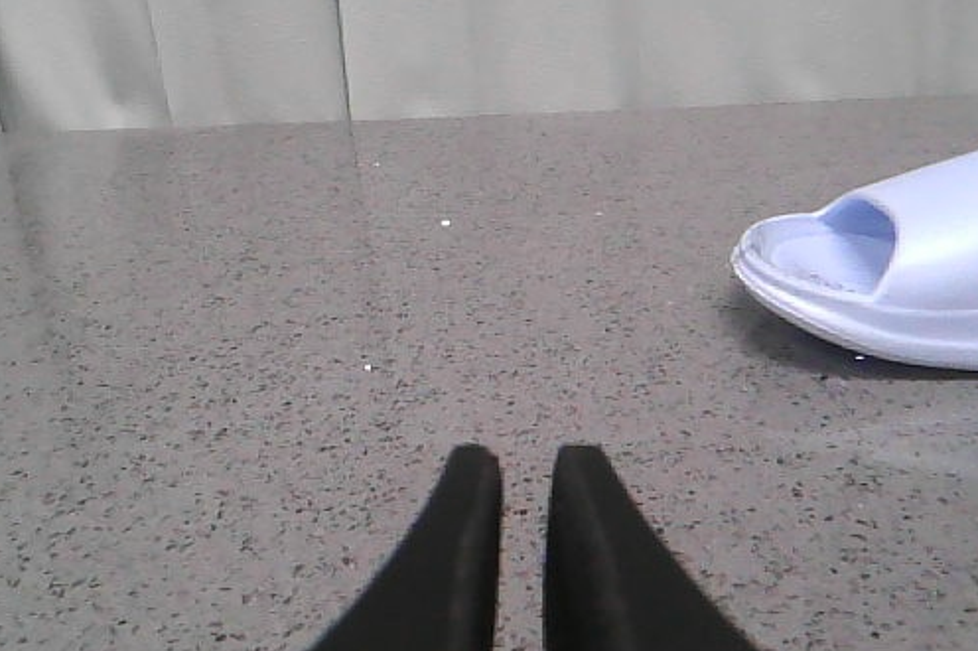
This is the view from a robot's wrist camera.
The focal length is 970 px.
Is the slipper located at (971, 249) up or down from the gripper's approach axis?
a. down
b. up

a

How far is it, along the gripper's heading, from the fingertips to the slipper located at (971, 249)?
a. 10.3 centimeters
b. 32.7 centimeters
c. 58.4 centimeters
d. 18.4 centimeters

d

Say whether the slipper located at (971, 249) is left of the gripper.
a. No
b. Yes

a

